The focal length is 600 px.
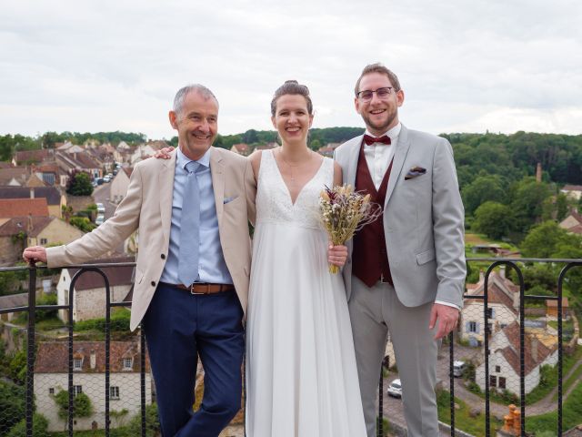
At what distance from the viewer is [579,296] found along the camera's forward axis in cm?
4909

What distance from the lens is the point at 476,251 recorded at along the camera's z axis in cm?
6681

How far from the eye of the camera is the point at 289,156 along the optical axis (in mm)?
3727

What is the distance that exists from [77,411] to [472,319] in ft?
82.7

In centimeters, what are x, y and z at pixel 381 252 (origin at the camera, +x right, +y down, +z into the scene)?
(53, 20, 346)

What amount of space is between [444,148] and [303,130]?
2.75 feet

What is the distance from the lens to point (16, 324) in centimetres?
3969

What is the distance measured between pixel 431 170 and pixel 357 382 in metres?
1.32

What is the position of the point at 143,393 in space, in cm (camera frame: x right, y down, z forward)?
(-101, 120, 407)

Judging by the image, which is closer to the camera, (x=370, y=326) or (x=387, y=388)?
(x=370, y=326)

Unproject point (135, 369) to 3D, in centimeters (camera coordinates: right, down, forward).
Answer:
(-744, 722, 2862)

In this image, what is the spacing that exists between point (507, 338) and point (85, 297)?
2690cm

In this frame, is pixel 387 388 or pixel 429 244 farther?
pixel 387 388

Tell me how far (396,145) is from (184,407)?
196cm

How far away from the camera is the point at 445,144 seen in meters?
3.46

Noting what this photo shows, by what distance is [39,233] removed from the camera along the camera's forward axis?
155 ft

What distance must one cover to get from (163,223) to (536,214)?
82183mm

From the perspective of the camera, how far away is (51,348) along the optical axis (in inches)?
1248

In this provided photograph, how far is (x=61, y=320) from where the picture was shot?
43.5 m

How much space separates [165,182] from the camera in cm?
342

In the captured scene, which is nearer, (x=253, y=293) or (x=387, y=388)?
(x=253, y=293)
